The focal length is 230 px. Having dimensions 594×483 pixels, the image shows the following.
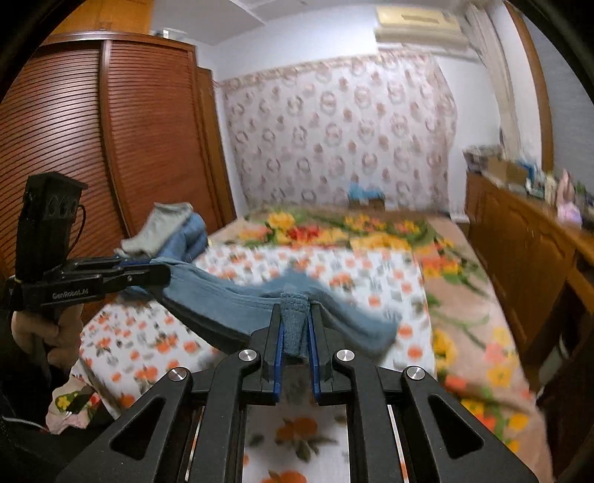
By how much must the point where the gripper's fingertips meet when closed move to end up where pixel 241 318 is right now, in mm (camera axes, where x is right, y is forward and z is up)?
(-34, 11, -2)

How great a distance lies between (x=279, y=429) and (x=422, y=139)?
2202 millimetres

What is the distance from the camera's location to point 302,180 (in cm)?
218.9

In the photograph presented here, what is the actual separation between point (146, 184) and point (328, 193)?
1647mm

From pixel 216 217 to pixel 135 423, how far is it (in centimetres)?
150.4

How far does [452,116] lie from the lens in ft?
4.726

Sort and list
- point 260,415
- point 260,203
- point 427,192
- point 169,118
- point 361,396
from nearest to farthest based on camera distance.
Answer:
point 361,396 → point 260,415 → point 169,118 → point 427,192 → point 260,203

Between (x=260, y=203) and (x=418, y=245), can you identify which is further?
(x=260, y=203)

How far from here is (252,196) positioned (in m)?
2.428

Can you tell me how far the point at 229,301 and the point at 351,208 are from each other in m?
1.875

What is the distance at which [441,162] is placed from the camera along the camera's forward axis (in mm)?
1677

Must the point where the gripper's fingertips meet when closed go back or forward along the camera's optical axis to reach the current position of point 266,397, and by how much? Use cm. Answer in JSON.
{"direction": "back", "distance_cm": 6.3}

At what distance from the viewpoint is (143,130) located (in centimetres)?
81.8

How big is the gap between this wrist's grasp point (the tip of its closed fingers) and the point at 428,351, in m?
0.267

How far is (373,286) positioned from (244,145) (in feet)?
7.266

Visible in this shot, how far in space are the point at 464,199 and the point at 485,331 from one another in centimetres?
188.1

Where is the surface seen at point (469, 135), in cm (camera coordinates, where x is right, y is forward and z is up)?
(159.3, 147.4, 110.5)

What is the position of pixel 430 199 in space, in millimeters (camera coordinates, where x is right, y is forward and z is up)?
(1249, 1859, 523)

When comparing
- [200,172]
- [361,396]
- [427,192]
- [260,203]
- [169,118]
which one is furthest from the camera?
[260,203]

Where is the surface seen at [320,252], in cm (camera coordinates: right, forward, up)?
(6.5, 57.7, 0.8)

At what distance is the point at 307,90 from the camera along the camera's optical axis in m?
1.746

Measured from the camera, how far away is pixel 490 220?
129.7 centimetres

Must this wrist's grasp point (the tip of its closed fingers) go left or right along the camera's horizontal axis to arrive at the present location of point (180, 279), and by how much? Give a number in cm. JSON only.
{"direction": "left", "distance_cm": 8.9}

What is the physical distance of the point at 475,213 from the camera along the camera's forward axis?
5.102 feet

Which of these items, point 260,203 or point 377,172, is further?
point 260,203

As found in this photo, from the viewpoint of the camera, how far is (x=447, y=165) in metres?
1.673
